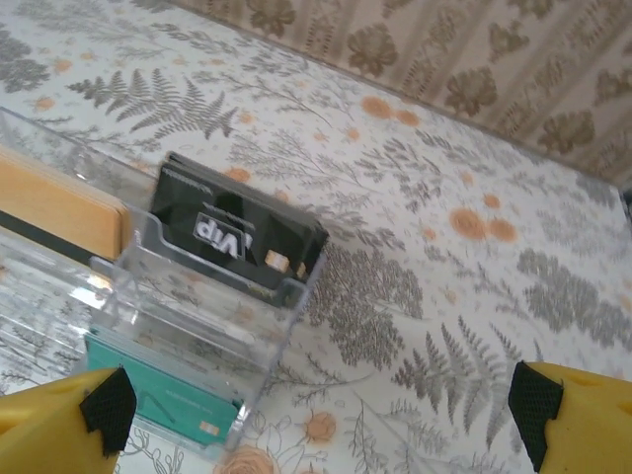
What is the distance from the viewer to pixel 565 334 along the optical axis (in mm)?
349

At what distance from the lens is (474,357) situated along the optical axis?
311 mm

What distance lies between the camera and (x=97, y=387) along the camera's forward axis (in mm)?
80

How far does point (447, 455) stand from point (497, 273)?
178 millimetres

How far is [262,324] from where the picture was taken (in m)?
0.224

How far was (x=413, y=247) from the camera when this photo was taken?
1.181 ft

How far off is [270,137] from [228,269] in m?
0.215

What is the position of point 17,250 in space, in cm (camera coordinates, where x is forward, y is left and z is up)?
(26.5, 21.0, -0.9)

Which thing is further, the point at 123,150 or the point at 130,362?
the point at 123,150

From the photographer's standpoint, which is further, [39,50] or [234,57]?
[234,57]

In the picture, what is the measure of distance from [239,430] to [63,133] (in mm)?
286

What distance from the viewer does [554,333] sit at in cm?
34.6

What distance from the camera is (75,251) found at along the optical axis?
0.214 metres

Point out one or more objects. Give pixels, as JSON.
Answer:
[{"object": "clear plastic rack", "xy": [198, 297]}]

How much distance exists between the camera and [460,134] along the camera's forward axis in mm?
484

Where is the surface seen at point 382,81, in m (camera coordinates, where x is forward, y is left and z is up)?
(0.526, -0.087, 0.212)

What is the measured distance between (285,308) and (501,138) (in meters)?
0.455

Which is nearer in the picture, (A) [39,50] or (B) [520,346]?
(B) [520,346]
